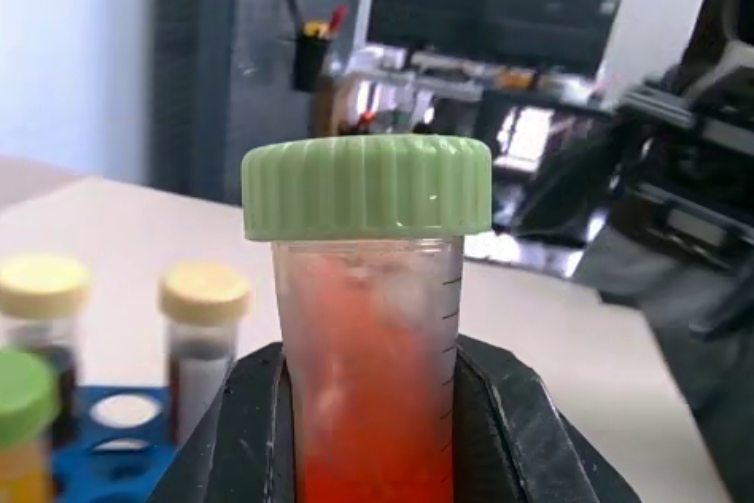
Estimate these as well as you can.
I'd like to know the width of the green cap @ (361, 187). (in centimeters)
1.2 centimeters
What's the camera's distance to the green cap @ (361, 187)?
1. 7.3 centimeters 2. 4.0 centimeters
1. 7.3 centimeters
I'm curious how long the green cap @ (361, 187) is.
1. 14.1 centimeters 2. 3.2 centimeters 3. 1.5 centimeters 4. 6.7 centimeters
2. 3.2 centimeters
